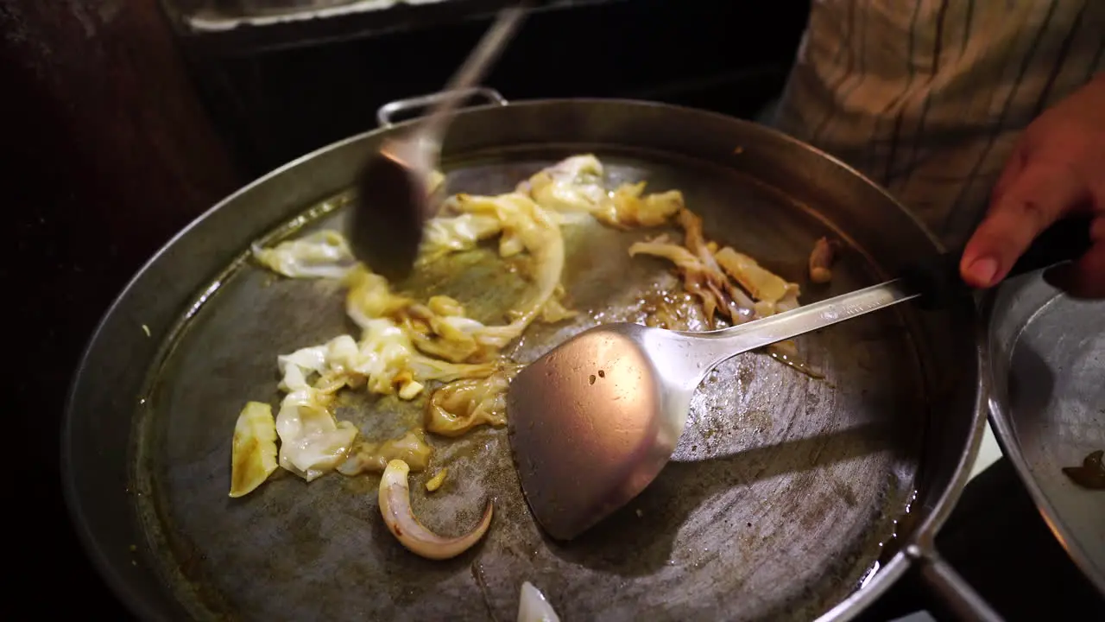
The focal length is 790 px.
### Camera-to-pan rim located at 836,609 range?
Approximately 0.339 m.

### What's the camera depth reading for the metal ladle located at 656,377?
Approximately 0.416 m.

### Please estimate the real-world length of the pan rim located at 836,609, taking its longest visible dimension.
Approximately 0.417 m.

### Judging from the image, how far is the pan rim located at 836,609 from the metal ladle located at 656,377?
Approximately 0.138 m.

